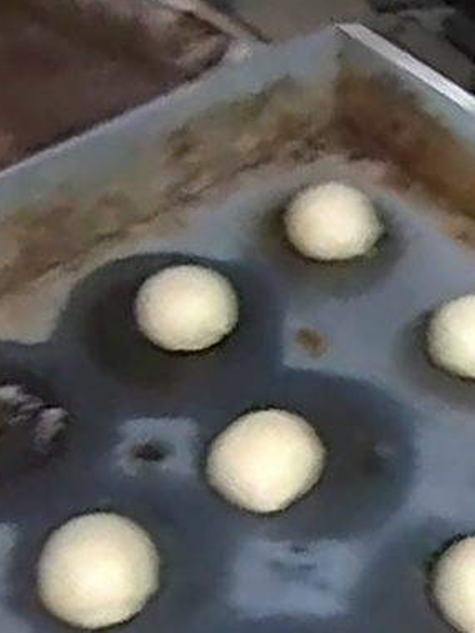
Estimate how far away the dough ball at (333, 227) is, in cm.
66.4
